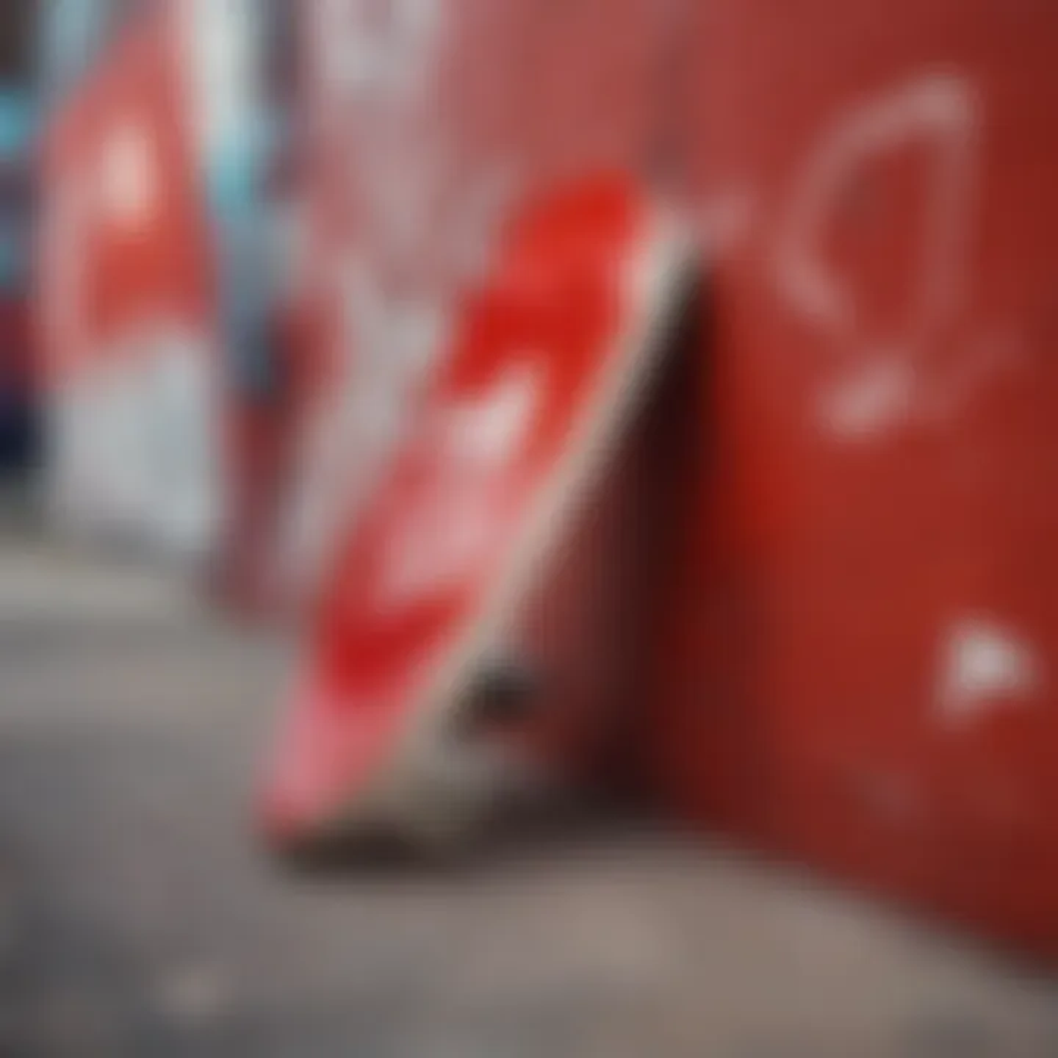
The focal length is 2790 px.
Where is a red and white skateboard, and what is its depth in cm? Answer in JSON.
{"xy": [485, 540], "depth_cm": 280.2}
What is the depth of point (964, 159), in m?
2.435
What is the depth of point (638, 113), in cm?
299.0
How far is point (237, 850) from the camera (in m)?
2.778
